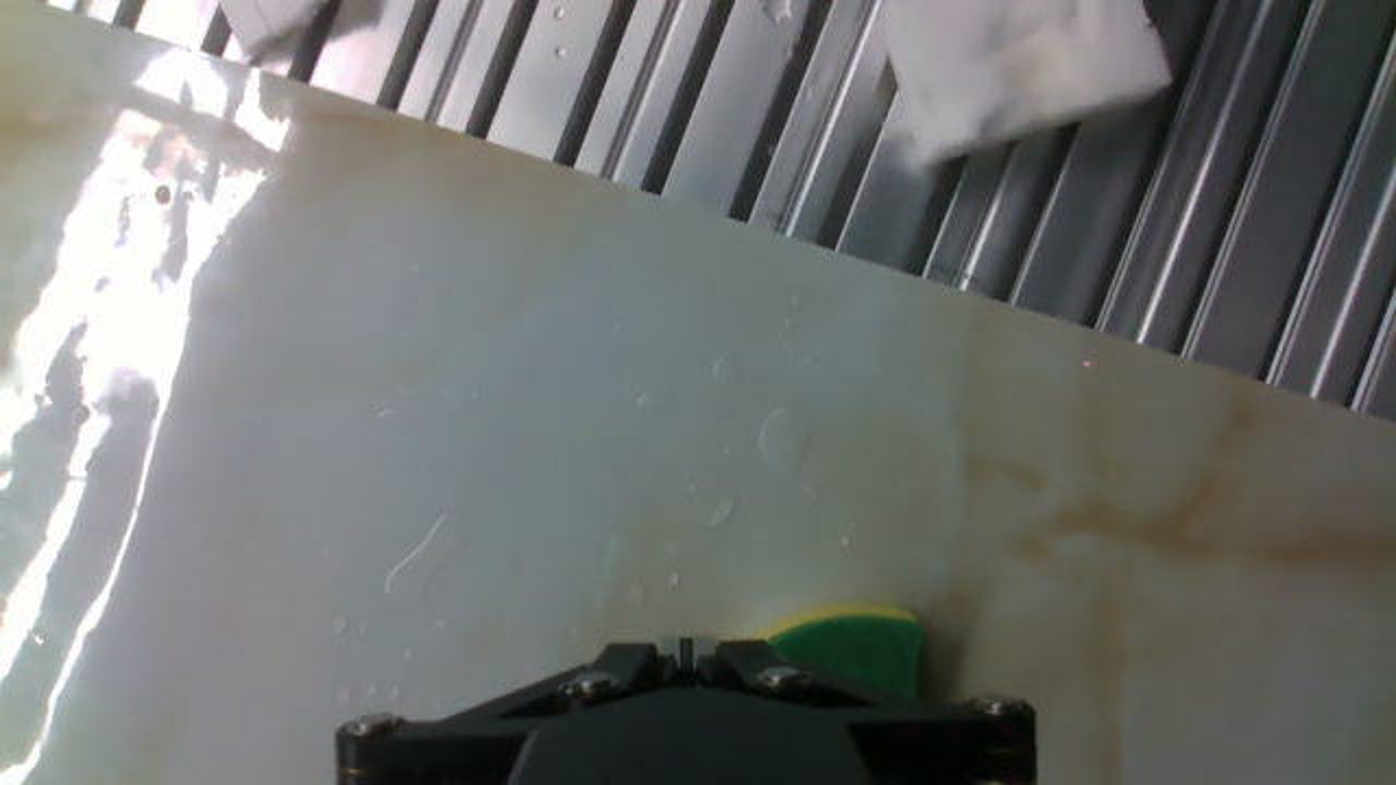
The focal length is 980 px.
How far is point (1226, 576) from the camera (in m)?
0.432
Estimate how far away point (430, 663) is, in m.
0.427
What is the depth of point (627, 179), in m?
0.431
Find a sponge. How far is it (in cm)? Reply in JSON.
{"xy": [856, 642], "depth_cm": 40.4}
